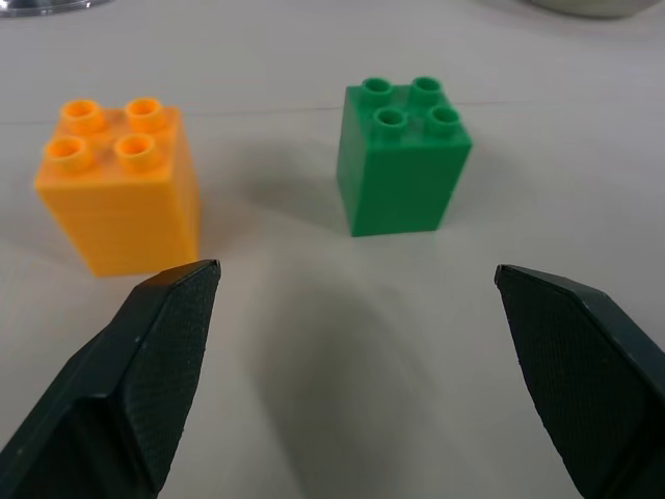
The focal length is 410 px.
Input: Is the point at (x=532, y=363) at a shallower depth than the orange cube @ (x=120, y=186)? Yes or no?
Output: Yes.
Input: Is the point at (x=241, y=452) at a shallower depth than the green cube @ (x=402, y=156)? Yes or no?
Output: Yes.
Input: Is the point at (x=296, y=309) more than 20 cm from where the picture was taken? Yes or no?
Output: No.
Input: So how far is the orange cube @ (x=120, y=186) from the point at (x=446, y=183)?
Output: 3.8 in.
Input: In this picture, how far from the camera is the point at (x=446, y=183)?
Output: 5.2 in.
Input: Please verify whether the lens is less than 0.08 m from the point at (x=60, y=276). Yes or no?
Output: No.
